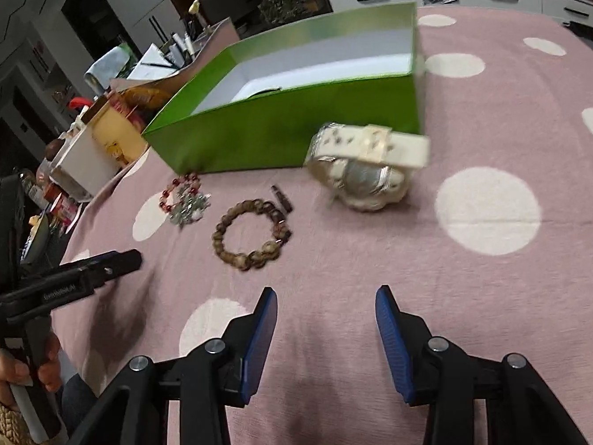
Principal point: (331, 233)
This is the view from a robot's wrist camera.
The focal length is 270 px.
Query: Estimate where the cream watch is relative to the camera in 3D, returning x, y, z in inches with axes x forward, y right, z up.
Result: (5.3, 0.8, 1.2)
